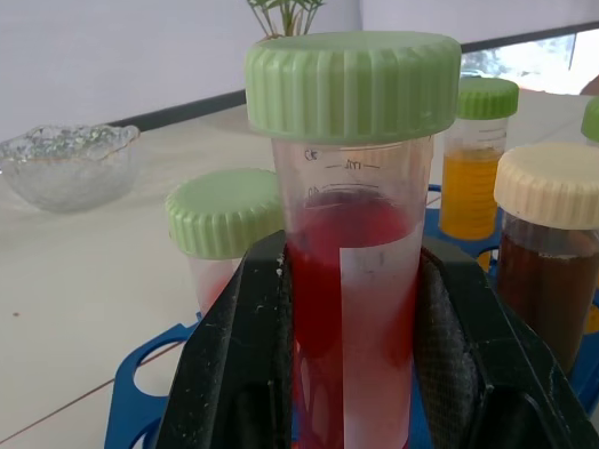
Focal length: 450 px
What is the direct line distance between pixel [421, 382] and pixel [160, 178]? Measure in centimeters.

41.9 centimeters

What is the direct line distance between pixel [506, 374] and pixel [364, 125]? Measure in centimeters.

3.7 centimeters

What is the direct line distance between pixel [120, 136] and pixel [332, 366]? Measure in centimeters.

46.8 centimeters

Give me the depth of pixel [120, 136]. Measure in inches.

19.2 inches

